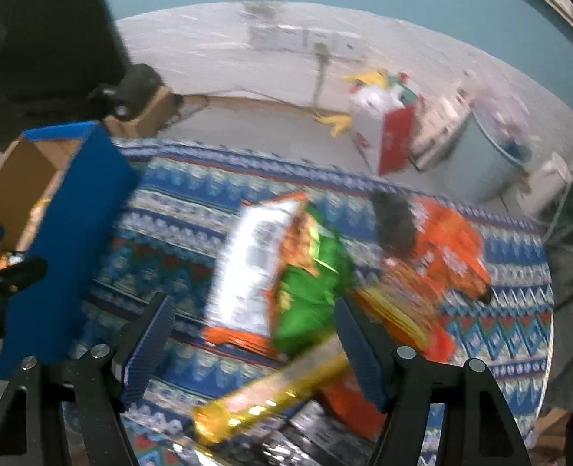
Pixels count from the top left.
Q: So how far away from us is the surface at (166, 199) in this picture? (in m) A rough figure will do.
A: 0.30 meters
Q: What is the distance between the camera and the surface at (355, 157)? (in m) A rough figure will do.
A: 0.82 meters
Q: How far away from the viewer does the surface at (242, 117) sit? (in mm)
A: 891 millimeters
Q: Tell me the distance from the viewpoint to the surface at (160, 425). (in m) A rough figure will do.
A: 0.20 meters
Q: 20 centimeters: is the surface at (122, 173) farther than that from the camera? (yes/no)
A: yes
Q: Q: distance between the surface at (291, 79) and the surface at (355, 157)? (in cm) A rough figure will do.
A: 33 centimeters
